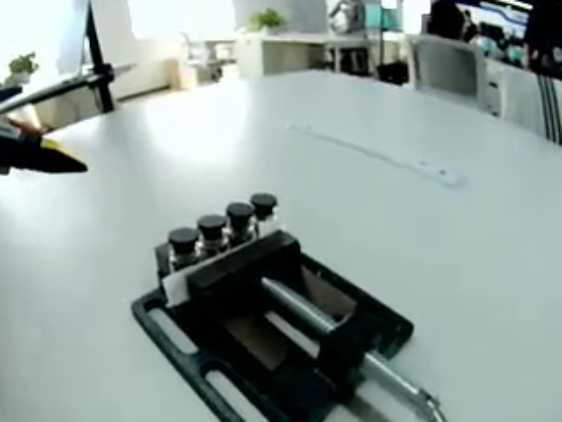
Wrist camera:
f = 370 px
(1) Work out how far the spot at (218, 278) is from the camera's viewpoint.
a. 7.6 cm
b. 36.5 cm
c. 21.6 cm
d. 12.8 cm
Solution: c
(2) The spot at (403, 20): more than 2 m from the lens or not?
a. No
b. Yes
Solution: b
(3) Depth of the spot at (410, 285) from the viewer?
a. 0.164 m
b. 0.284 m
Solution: b
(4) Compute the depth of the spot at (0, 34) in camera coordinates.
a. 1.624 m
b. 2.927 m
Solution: b
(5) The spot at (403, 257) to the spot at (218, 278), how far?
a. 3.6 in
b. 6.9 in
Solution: b
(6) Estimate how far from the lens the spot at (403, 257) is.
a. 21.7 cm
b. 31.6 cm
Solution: b
